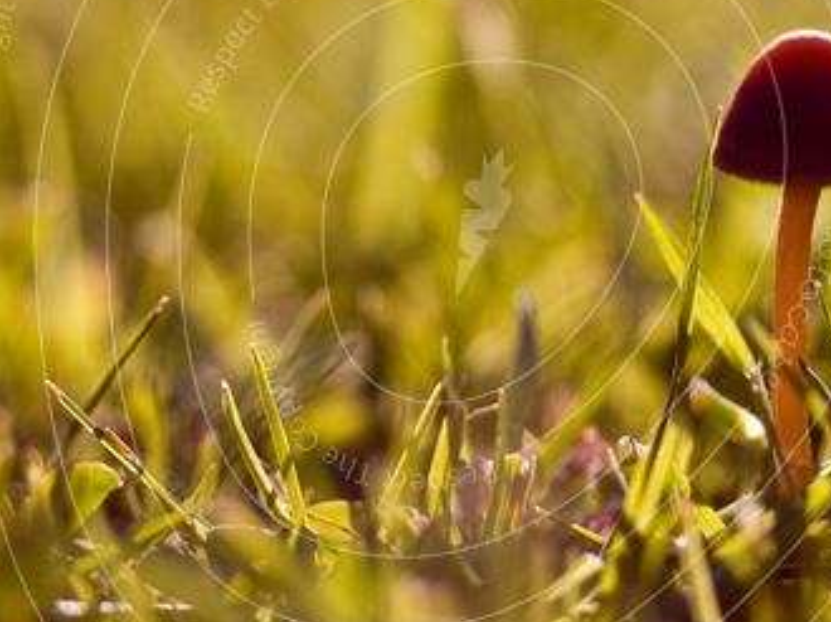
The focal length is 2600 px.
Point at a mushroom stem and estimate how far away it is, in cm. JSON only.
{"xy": [794, 333], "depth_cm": 22.9}
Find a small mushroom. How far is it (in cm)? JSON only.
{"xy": [804, 157], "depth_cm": 22.2}
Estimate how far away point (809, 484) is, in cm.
22.4
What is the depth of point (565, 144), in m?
0.293
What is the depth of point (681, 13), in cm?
32.5
